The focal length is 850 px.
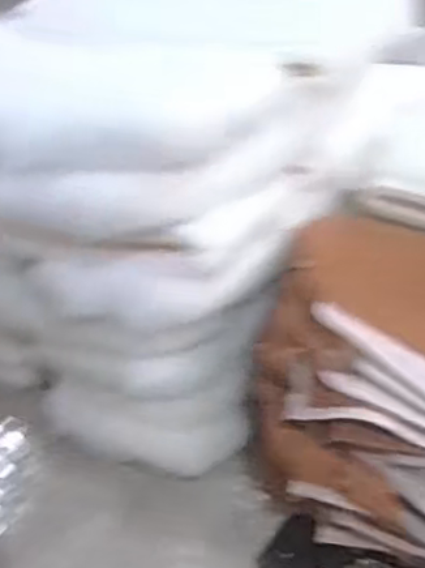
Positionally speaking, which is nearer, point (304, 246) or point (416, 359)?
point (416, 359)

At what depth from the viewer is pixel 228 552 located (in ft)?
2.857

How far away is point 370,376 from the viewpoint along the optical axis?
73.3 cm

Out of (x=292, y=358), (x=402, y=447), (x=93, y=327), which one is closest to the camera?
(x=402, y=447)

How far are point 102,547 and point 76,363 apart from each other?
0.198 m

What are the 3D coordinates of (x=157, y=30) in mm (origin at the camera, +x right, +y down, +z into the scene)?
(-67, -303, 1017)

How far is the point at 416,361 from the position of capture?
75.2 centimetres

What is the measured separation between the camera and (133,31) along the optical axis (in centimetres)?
100.4

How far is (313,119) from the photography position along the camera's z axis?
92.6 cm

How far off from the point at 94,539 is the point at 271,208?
15.63 inches

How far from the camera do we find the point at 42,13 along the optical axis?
1.013 metres

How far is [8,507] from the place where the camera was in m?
0.934

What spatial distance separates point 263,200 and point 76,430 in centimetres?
35.2

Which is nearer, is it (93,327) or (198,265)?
(198,265)

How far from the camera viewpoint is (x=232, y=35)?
1.028m

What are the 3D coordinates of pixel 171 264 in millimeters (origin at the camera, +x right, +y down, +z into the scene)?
(-39, -18, 797)

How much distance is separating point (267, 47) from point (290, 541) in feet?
1.835

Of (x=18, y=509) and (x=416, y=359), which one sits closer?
(x=416, y=359)

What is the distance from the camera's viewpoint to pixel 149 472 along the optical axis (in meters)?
0.968

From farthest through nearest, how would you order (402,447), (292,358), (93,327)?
(93,327)
(292,358)
(402,447)

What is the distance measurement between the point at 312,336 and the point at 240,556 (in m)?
0.250

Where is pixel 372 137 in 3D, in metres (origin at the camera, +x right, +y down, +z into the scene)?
(0.179, -0.164, 0.961)

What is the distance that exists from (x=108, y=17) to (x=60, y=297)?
371 millimetres
